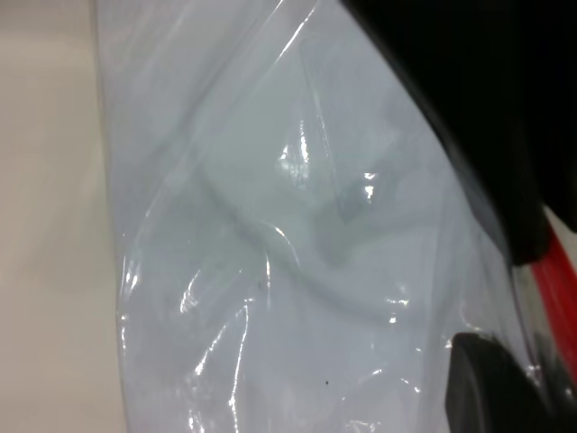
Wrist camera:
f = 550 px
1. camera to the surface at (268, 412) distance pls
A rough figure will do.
0.22 metres
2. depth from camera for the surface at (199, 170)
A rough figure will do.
0.27 metres
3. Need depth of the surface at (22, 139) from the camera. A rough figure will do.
0.31 metres
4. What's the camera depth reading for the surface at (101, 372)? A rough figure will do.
0.25 metres
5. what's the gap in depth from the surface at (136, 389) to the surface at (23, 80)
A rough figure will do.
0.09 metres
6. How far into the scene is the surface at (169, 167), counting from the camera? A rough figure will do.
0.27 metres
